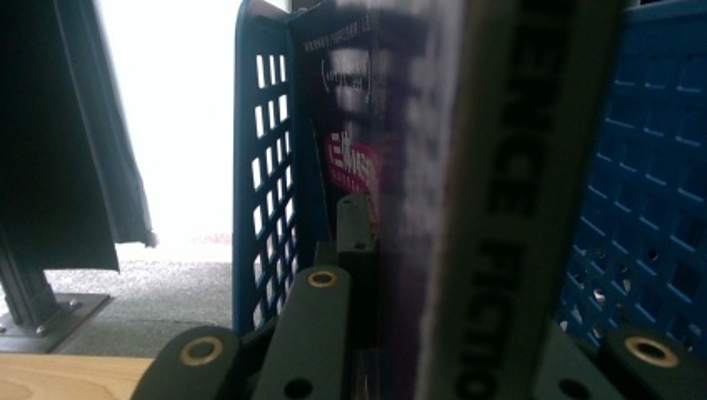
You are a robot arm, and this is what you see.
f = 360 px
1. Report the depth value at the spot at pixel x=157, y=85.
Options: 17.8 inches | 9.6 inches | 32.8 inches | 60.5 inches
60.5 inches
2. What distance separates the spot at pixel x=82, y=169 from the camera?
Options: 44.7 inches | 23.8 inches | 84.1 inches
44.7 inches
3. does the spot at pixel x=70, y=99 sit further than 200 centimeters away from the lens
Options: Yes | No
No
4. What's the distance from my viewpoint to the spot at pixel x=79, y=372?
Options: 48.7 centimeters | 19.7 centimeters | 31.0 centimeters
31.0 centimeters
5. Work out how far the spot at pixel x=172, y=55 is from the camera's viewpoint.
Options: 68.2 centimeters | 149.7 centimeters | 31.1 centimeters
149.7 centimeters
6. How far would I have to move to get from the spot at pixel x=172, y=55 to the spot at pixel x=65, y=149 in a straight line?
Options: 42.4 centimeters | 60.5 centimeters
60.5 centimeters
